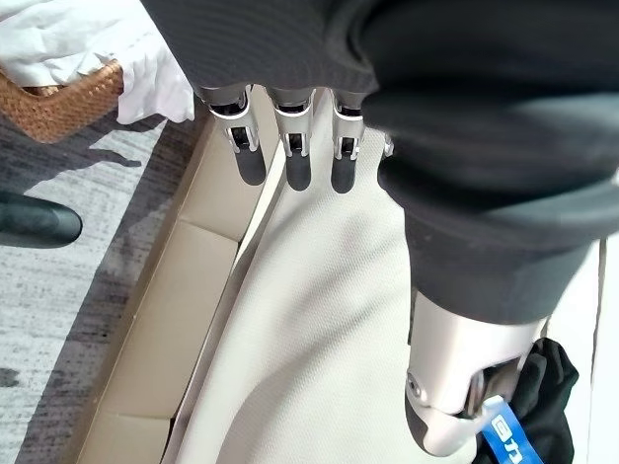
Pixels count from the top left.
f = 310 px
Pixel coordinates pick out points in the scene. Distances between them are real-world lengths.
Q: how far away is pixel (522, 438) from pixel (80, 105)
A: 59.8 centimetres.
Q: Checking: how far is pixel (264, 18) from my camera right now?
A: 6.4 centimetres.
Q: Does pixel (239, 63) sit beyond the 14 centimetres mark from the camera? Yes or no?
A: No.
